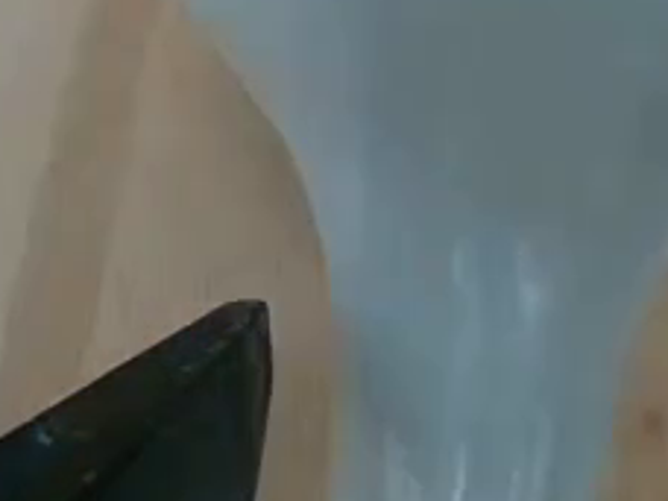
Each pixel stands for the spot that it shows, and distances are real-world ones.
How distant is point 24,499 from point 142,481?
0.01m

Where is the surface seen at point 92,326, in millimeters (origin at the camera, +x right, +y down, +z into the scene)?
(-32, 10, 129)

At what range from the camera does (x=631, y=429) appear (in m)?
0.13

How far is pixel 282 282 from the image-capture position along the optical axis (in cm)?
13.1

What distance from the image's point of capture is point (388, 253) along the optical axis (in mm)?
115

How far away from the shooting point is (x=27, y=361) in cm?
12.7

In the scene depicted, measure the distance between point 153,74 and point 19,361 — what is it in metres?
0.04

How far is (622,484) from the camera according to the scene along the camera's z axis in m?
0.12

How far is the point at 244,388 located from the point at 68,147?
5.1 cm

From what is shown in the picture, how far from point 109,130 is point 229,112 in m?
0.02

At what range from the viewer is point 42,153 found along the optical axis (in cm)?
13.4

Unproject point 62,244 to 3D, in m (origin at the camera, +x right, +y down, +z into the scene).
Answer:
(-0.037, -0.001, 0.131)

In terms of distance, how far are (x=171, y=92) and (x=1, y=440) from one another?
7.2 centimetres

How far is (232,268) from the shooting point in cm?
13.1

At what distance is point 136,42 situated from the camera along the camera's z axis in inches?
5.42

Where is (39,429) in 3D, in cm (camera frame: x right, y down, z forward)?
(-2.3, 1.4, 7.7)

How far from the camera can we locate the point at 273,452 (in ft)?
0.41
